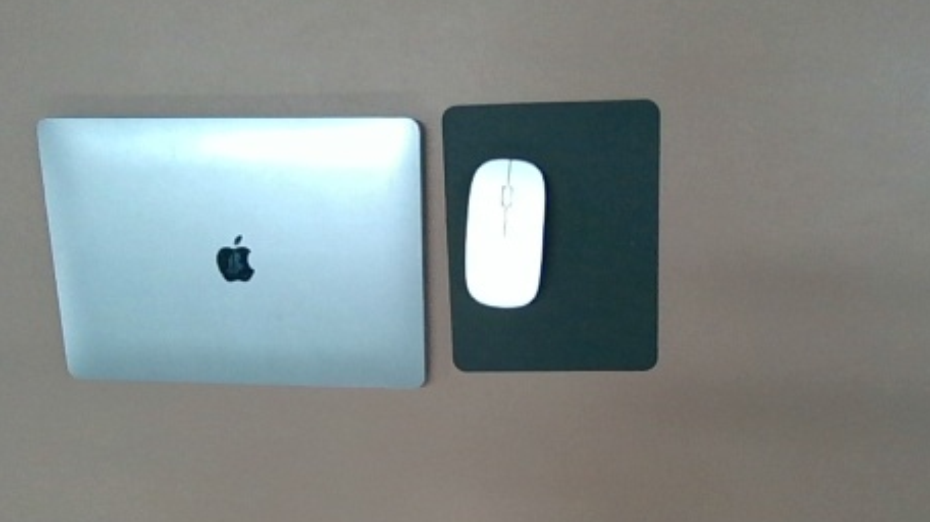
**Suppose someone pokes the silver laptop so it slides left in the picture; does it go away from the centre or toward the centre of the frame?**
away from the centre

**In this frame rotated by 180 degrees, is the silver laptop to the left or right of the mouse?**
right

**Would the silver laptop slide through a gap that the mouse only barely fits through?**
no

